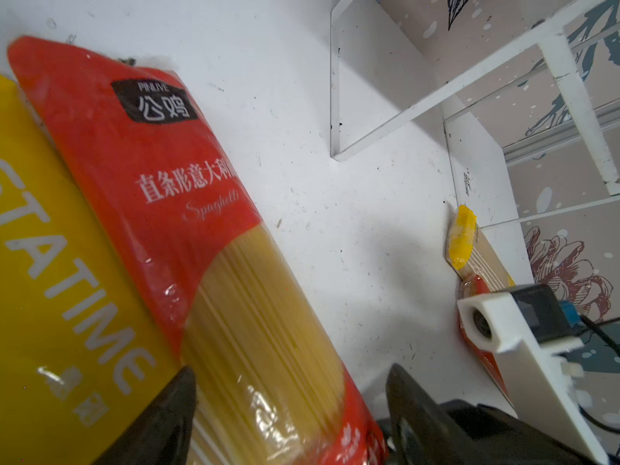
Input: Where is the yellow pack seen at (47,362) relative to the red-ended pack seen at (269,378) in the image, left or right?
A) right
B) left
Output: B)
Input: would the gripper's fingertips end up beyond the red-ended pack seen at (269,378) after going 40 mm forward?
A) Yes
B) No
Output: A)
